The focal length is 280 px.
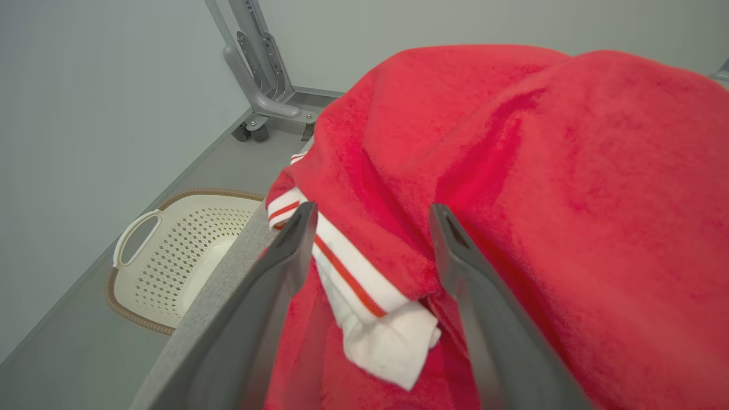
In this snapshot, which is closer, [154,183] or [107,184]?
[107,184]

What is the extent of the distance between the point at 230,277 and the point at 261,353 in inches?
6.29

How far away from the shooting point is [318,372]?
0.348 ft

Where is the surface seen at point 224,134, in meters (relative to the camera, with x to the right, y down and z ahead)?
(-0.371, -0.165, 0.746)

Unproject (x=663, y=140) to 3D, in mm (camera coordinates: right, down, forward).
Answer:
(131, -24, 116)

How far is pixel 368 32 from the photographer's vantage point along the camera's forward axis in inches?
25.78

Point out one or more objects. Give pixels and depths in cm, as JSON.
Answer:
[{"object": "cream perforated laundry basket", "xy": [170, 256], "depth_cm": 53.7}, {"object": "striped white cuff", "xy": [364, 296], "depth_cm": 10.2}]

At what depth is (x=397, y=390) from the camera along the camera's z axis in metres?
0.101

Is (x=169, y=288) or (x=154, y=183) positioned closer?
(x=169, y=288)

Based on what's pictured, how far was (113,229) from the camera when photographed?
0.558m

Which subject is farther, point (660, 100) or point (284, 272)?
point (660, 100)

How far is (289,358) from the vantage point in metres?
0.112

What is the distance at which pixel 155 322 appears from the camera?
1.277ft

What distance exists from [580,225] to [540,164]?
0.093ft

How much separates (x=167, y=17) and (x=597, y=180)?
2.456 ft

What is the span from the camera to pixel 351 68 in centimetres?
75.1

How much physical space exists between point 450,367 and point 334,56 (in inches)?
30.67

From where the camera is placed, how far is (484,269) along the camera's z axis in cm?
7.3
